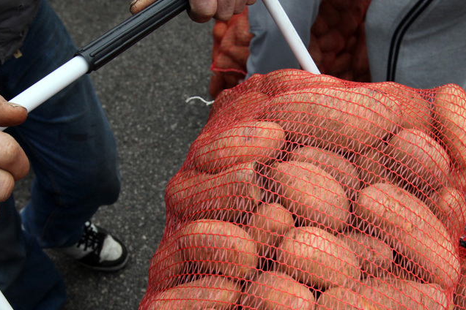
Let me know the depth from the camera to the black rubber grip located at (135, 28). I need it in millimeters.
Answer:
586mm
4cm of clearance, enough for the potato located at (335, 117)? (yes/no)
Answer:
No
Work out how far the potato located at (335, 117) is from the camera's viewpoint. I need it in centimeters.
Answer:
61.0cm
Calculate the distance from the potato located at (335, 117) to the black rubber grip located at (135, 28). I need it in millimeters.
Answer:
204mm
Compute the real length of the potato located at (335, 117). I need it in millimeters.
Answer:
132mm
